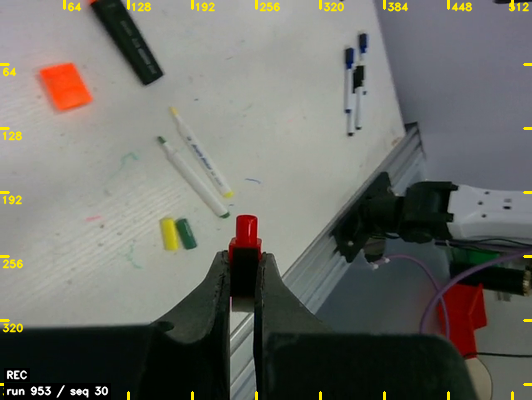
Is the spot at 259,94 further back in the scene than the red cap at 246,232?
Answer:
Yes
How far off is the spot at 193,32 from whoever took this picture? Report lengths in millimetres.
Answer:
Around 338 mm.
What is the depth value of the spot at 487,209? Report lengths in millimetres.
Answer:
Approximately 443 mm.
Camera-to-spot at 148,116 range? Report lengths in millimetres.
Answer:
The spot at 148,116 sits about 307 mm away.
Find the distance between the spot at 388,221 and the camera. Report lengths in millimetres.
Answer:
Close to 520 mm.
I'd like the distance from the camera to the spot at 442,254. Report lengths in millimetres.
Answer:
Somewhere near 873 mm.
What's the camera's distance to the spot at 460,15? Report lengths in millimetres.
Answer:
The camera is 580 mm from the spot at 460,15.
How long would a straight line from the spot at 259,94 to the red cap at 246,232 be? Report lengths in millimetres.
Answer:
About 312 mm, straight-line.
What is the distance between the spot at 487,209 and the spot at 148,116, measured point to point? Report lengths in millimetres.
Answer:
That's roughly 446 mm.
